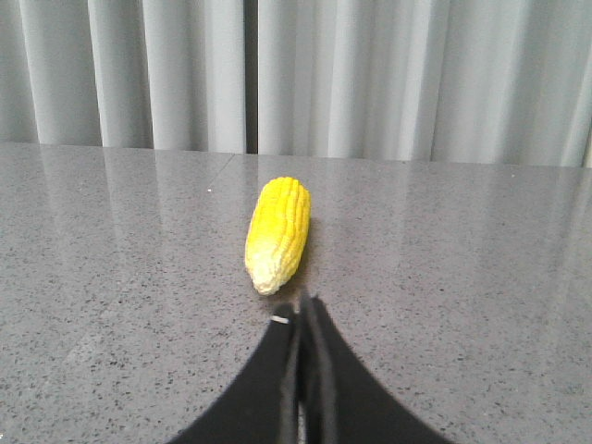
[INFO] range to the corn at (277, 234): 334mm
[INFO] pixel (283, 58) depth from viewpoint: 704mm
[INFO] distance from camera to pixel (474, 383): 252mm
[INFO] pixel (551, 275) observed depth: 375mm
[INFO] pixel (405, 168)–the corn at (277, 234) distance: 409mm
